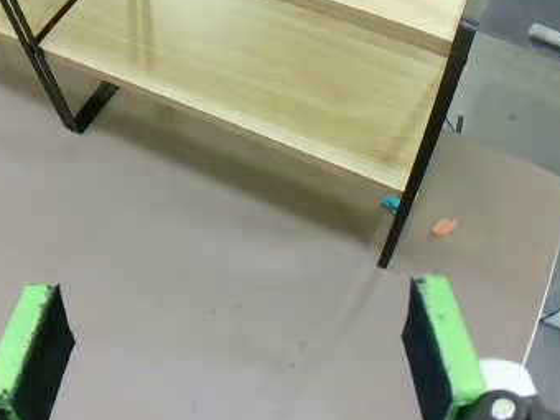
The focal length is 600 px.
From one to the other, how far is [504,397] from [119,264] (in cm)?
57.6

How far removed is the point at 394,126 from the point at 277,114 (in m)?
0.105

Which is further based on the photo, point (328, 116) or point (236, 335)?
point (236, 335)

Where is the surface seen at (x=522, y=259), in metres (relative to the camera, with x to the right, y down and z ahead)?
(0.273, 0.059, 0.633)

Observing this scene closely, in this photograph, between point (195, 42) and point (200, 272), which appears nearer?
point (195, 42)

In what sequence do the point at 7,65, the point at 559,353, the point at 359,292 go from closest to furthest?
the point at 359,292, the point at 7,65, the point at 559,353

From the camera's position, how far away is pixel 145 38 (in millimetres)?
567

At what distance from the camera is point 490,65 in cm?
182.1

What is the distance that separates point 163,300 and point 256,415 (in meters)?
0.155

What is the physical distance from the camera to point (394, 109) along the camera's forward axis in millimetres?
526

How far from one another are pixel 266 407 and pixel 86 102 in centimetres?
43.5

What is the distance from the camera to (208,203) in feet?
2.183

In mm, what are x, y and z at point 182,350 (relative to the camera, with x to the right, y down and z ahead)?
(-98, 144, 592)

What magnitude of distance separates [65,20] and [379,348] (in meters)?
0.475

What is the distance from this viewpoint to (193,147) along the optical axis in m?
0.697

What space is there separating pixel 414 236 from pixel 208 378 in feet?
0.873

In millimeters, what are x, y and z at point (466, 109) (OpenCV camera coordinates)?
(577, -296, 1747)

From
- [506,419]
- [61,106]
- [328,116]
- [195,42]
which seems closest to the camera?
[506,419]

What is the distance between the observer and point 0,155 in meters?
0.691

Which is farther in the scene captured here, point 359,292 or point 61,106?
point 61,106

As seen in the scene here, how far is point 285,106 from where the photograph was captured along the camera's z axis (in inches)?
20.80

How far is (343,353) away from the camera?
59.1 cm

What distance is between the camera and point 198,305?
0.613 metres
